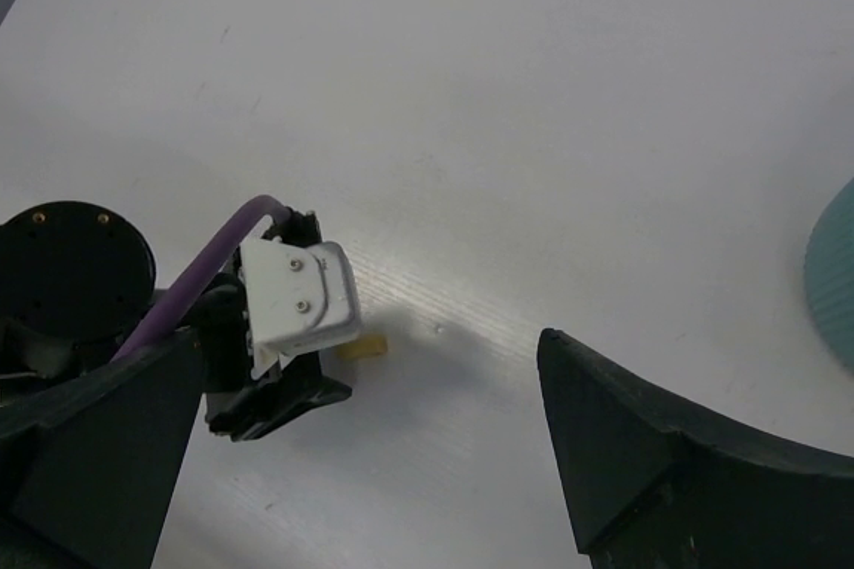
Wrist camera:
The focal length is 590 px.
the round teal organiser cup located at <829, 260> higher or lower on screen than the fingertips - higher
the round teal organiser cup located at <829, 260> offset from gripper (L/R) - right 0.23 metres
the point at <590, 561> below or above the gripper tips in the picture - below
